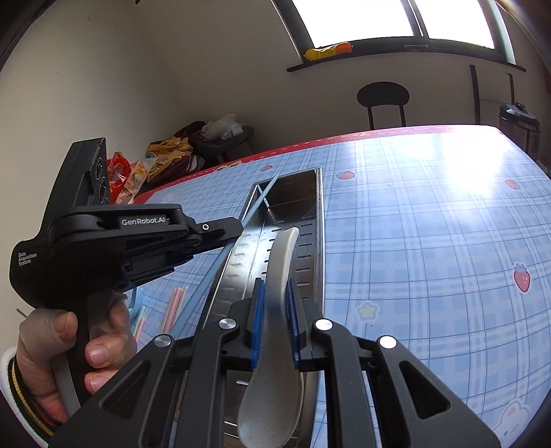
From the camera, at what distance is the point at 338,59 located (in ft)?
2.518

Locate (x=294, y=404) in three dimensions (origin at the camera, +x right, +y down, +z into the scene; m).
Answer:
(0.011, 0.097, 0.088)

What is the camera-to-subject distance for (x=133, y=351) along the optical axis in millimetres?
95

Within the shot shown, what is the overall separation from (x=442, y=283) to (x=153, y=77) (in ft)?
5.245

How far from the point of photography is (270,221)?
0.917 feet

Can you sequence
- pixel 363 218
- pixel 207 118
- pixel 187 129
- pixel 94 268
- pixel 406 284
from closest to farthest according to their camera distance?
pixel 94 268
pixel 406 284
pixel 363 218
pixel 187 129
pixel 207 118

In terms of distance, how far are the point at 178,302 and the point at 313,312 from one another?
19.9 centimetres

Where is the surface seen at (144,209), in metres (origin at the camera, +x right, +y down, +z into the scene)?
(-0.067, -0.010, 0.095)

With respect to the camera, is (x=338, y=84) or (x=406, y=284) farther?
(x=338, y=84)

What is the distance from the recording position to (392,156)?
28.7 cm

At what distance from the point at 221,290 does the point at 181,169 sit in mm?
845

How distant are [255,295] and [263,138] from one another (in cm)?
124.3

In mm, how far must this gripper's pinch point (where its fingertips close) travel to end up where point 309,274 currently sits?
73

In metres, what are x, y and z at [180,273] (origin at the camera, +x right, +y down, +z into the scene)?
(-0.132, 0.062, 0.274)

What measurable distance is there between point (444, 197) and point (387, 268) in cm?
12.6

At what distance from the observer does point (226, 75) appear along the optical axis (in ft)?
3.190

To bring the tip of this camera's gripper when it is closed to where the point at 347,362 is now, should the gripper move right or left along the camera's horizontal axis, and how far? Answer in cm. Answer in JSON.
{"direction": "right", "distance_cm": 2.3}

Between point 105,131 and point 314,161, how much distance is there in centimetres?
106.6

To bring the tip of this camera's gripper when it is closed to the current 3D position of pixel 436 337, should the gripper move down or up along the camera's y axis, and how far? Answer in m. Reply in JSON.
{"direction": "down", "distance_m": 0.041}

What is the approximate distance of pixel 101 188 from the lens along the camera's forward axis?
0.121 meters

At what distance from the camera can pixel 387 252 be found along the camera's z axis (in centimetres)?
17.6

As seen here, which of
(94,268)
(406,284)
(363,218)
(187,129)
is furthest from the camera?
(187,129)

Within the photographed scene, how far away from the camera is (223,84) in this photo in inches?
39.98

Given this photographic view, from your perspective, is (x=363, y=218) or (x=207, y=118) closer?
(x=363, y=218)

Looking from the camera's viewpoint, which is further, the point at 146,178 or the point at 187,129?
the point at 187,129

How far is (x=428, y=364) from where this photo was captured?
0.093 m

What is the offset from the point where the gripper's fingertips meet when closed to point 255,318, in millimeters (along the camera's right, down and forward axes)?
(-9, 2, -44)
